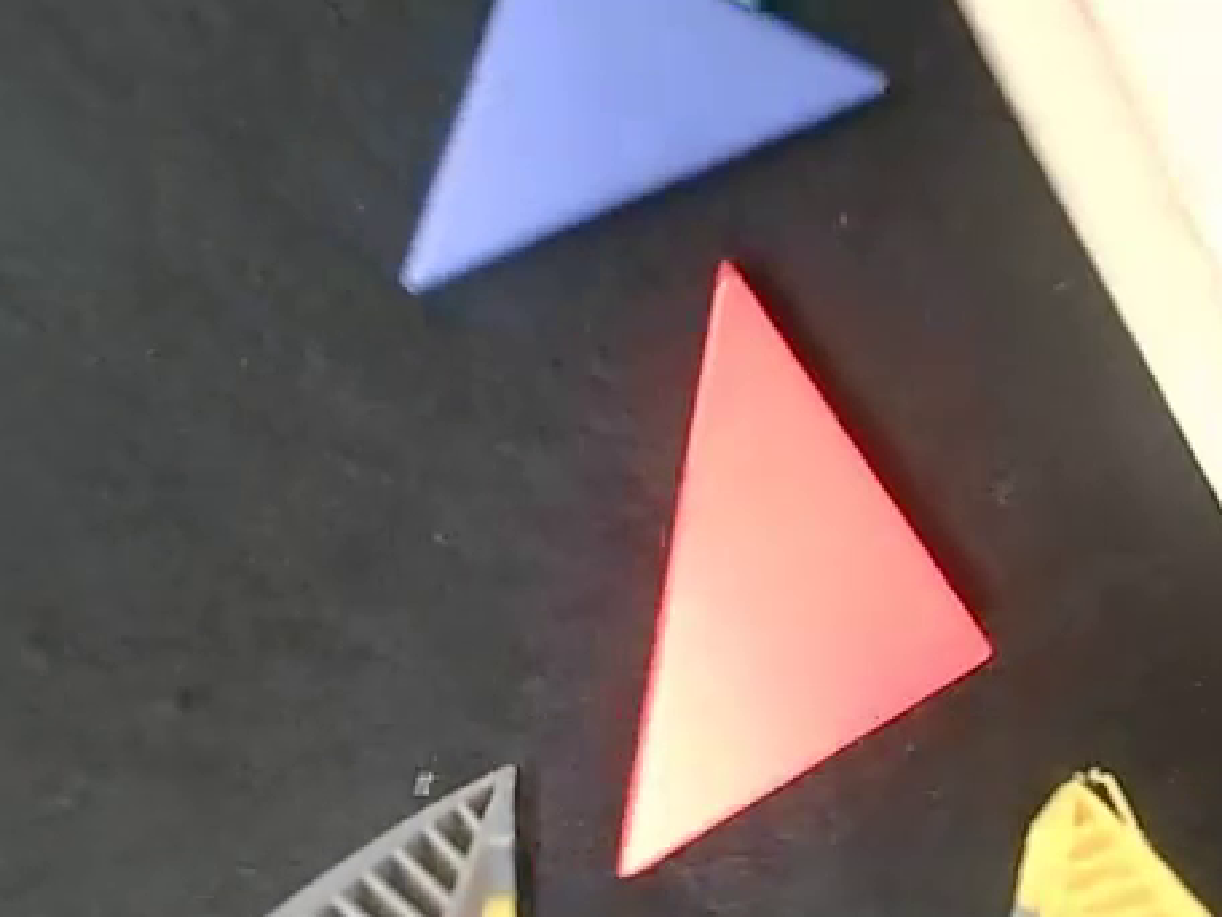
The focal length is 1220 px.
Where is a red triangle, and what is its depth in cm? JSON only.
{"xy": [810, 620], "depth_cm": 17.5}
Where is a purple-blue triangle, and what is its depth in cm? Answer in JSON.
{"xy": [606, 95], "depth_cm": 14.7}
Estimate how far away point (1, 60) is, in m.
0.153
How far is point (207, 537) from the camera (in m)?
0.177
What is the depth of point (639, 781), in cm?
18.7
